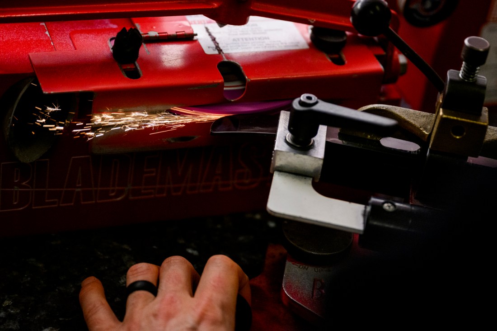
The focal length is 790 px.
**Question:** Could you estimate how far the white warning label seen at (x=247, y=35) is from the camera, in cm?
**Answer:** Estimated at 69.5 centimetres.

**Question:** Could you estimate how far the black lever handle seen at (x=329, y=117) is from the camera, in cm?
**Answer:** Estimated at 51.8 centimetres.

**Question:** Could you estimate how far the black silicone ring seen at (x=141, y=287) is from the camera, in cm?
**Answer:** Estimated at 58.1 centimetres.

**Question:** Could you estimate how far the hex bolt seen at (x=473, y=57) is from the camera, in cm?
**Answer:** Estimated at 52.2 centimetres.

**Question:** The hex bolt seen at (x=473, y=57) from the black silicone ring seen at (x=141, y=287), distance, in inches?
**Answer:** My estimate is 11.2 inches.

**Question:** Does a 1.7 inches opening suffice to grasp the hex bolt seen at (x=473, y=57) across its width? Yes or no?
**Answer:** yes

